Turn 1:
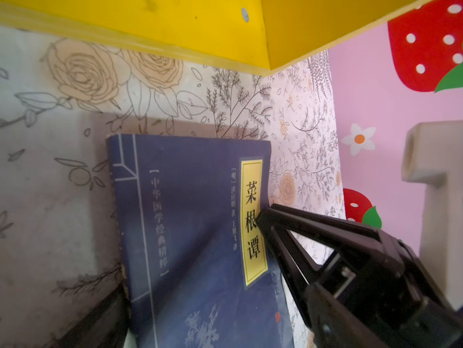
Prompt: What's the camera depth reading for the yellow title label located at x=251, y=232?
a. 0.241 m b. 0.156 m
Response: b

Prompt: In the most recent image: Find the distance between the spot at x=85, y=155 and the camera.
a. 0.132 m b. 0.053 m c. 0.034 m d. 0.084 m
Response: d

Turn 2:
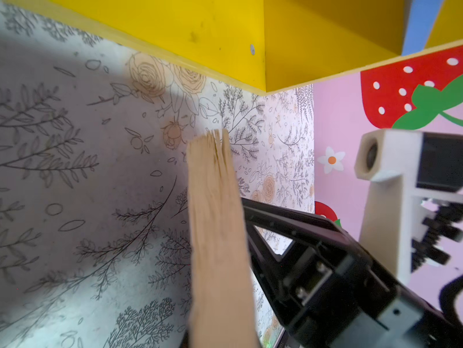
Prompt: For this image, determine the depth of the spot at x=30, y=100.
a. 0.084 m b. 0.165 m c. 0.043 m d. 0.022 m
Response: a

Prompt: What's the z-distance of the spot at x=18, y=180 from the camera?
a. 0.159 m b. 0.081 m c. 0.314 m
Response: b

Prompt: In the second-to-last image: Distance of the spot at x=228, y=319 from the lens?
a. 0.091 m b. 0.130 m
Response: b

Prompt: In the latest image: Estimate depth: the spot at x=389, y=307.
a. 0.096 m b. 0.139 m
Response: a

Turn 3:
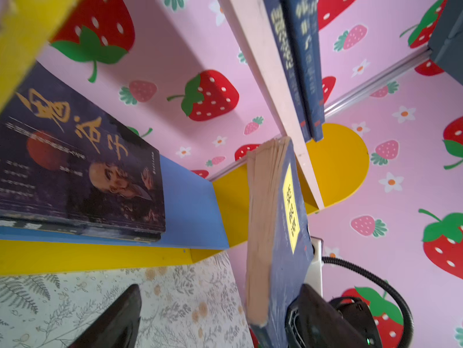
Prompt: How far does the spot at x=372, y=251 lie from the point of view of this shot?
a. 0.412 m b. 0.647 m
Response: b

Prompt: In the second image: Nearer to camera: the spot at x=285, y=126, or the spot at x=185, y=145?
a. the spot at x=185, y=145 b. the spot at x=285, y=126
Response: a

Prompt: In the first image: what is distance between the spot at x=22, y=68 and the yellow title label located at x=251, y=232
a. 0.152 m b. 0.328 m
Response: a

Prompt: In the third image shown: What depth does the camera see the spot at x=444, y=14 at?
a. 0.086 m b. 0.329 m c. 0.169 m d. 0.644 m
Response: d

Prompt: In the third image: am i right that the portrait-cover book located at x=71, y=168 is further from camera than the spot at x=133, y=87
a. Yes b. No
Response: b

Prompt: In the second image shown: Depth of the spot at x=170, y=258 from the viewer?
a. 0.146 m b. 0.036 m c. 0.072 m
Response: a

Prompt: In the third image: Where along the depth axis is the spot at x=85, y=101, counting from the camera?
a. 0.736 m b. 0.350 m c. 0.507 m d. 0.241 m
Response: d

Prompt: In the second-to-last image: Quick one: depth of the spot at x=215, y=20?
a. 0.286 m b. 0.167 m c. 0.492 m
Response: b

